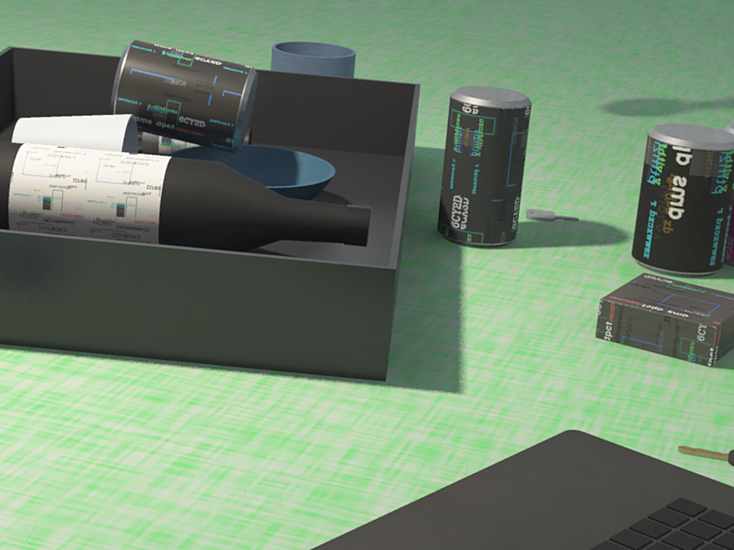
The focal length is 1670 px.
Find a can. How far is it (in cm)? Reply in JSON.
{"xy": [185, 95], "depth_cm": 137.2}
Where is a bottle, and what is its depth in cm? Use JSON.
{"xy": [159, 201], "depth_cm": 121.3}
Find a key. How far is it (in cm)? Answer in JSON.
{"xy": [546, 215], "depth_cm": 146.2}
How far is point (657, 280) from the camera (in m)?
1.22
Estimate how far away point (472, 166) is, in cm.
134.0
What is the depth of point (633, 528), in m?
0.86
